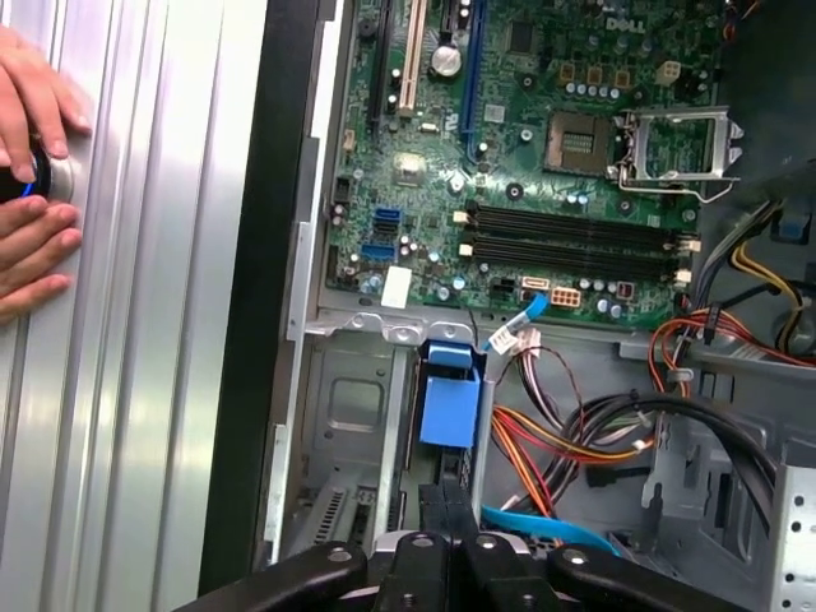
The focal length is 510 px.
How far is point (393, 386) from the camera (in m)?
0.202
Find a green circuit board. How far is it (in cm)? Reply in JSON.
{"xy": [565, 63], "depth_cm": 33.5}
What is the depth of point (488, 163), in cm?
33.7
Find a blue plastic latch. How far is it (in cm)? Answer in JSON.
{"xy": [451, 398], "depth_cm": 19.8}
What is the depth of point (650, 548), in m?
0.341
